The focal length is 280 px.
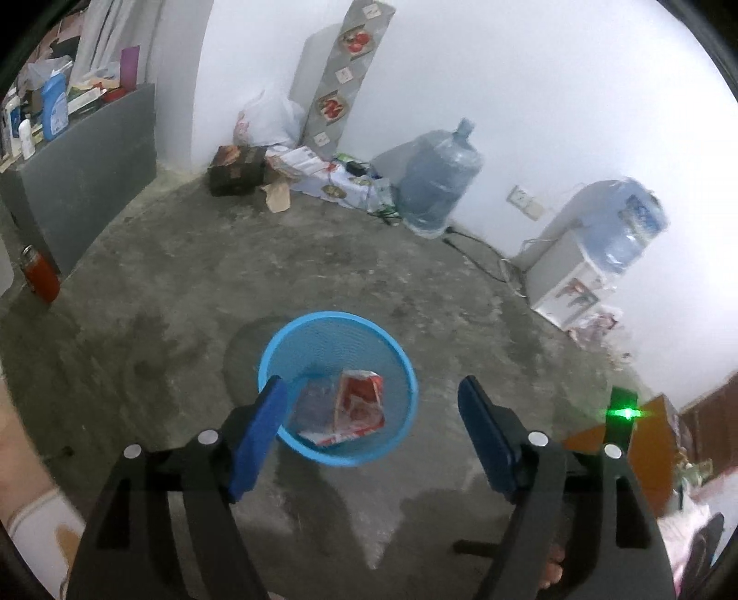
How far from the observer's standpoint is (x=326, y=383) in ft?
1.797

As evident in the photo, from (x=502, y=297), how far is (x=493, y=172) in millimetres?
526

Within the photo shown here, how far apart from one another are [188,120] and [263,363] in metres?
0.896

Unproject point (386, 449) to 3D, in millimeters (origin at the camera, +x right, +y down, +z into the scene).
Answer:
(26, 203, 382)

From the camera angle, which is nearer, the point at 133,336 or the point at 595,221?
the point at 133,336

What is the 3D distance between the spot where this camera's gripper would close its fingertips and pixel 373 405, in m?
0.354

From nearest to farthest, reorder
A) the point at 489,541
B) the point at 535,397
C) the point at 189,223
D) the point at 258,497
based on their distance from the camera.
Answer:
the point at 258,497 < the point at 489,541 < the point at 189,223 < the point at 535,397

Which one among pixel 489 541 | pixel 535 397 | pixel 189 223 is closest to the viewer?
pixel 489 541

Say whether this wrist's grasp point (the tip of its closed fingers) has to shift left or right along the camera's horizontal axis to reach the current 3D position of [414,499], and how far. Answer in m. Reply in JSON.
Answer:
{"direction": "right", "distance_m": 0.108}

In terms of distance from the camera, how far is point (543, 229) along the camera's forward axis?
1085mm

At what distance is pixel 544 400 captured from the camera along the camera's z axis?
84.6 cm

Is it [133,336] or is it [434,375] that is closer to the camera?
[133,336]

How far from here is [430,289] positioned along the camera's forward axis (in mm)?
922

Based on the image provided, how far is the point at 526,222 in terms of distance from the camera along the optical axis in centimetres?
109.9

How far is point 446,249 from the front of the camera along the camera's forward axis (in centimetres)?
108.6

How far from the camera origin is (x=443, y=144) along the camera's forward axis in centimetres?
83.1

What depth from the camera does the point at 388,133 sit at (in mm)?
1013

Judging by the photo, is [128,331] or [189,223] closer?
[128,331]

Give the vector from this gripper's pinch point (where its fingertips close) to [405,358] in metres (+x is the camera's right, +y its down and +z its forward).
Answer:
(0.063, 0.046, 0.345)

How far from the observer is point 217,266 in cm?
68.7

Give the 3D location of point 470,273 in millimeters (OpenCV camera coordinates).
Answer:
(401, -150, 1064)

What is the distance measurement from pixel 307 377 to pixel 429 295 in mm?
496

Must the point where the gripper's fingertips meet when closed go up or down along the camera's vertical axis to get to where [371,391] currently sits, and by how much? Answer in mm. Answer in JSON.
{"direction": "down", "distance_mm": 104}

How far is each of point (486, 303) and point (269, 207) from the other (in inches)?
33.37

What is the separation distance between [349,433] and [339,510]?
0.739ft

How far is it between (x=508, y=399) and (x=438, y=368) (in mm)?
280

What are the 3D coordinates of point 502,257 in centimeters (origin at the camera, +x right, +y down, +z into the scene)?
(64.9, -26.0, 124.7)
